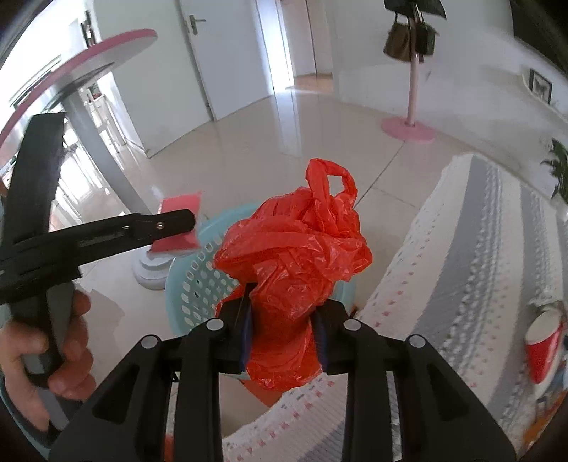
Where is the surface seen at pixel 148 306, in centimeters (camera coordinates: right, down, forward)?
(-46.8, 26.3, 62.7)

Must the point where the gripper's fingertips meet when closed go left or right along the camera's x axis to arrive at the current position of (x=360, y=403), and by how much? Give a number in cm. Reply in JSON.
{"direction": "right", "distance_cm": 1.9}

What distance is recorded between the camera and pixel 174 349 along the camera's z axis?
65 millimetres

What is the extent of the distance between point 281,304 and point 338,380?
0.366 feet

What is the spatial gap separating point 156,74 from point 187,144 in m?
0.67

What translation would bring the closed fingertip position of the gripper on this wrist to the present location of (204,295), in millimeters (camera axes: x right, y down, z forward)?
(-140, 77, 229)

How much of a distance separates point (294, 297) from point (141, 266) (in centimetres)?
83.6

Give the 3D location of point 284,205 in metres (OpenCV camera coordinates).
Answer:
(0.001, -0.014, 0.118)

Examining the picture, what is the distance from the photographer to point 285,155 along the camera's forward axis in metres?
1.09

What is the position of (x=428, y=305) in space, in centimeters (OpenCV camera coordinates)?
(13.4, 6.9, 16.2)

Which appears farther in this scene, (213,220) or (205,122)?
(205,122)

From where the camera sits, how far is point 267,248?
0.10 metres

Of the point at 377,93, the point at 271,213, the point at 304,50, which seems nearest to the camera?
the point at 271,213

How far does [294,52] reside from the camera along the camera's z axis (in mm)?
2208

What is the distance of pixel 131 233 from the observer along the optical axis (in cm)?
9.7

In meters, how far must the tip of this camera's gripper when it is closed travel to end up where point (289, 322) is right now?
0.04

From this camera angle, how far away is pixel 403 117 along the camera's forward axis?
48.28 inches

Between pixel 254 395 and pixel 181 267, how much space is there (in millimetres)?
342

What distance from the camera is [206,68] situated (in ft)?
4.40

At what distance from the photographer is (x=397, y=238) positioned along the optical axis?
26.39 inches

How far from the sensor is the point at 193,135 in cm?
156.0

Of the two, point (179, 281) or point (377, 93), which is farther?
point (377, 93)

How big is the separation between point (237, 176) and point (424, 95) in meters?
1.34

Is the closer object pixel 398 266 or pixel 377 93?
pixel 398 266

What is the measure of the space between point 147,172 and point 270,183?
0.99 meters

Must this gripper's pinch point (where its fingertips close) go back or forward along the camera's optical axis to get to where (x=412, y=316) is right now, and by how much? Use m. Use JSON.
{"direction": "forward", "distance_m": 0.031}

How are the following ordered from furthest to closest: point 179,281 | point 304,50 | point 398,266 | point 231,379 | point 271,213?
1. point 304,50
2. point 231,379
3. point 179,281
4. point 398,266
5. point 271,213
